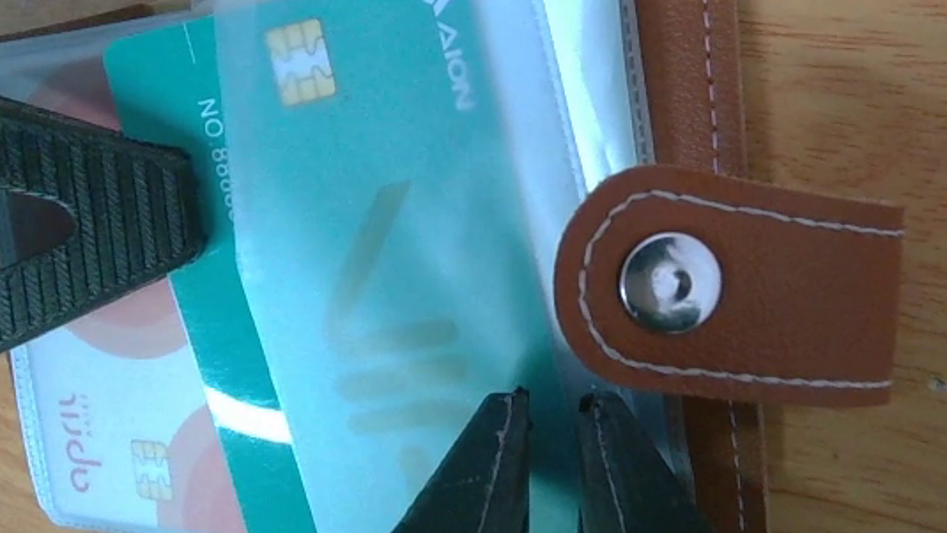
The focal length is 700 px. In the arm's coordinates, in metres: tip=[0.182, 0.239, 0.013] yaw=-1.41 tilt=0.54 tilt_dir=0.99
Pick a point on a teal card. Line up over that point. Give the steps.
Teal card: pixel (383, 247)
Going straight down, the gripper lands at: (553, 431)
Error right in the picture ≈ -0.022 m
Error up in the picture ≈ 0.025 m
Picture right, in the arm's axes = (cos(yaw), sin(yaw)) = (cos(-1.41), sin(-1.41)) = (0.160, -0.987)
Picture up, in the arm's axes = (-sin(yaw), cos(yaw)) = (0.987, 0.160)
Move = error right × picture right + error up × picture up = -0.022 × (0.160, -0.987) + 0.025 × (0.987, 0.160) = (0.021, 0.026) m
New position = tip + move = (0.182, 0.239) + (0.021, 0.026) = (0.203, 0.265) m
Length of the move = √(0.021² + 0.026²) = 0.033 m
Already lined up (within 0.02 m)? 0.033 ≥ 0.02, so no
